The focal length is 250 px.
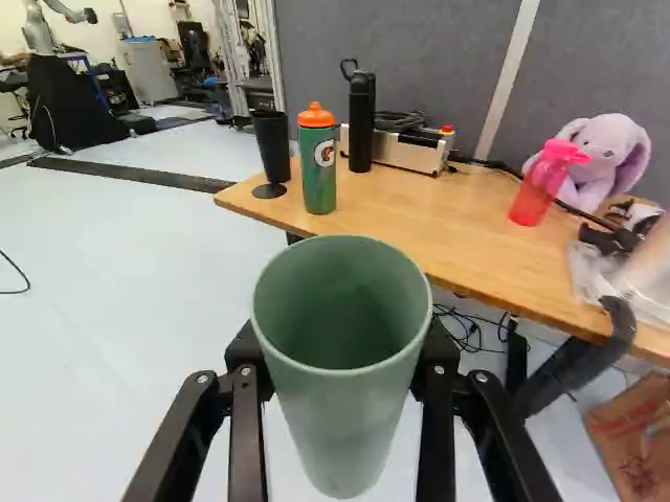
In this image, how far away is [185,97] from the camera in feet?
17.178

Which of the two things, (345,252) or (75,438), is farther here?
(75,438)

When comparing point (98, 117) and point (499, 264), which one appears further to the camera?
point (98, 117)

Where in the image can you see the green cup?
[340, 418]

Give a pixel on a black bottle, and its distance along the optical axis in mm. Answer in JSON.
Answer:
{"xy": [360, 120], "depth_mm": 666}

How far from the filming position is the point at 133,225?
5.497 ft

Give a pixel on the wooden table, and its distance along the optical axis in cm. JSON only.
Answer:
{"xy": [419, 229], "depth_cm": 52.6}

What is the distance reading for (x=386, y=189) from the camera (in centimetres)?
67.0

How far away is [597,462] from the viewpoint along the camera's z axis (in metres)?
0.762

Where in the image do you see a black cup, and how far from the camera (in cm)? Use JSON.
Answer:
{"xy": [272, 147], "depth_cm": 60.9}

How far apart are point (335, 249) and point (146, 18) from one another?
714.4 centimetres

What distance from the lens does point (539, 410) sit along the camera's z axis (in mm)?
732

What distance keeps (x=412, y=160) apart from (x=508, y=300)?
512mm

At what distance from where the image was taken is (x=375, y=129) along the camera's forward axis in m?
0.754

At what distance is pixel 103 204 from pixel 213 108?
3.774 metres

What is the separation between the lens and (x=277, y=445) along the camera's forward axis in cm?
75.8

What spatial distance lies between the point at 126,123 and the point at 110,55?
7.245 ft

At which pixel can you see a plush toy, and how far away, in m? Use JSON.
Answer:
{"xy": [607, 152], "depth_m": 0.493}

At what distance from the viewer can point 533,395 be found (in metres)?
0.715

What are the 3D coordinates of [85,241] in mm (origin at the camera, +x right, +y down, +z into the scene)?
(-1635, -128, 1535)

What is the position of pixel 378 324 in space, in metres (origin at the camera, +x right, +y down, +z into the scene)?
(0.020, 0.038, 0.150)

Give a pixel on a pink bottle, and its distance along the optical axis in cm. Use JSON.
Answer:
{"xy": [540, 187], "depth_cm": 49.4}
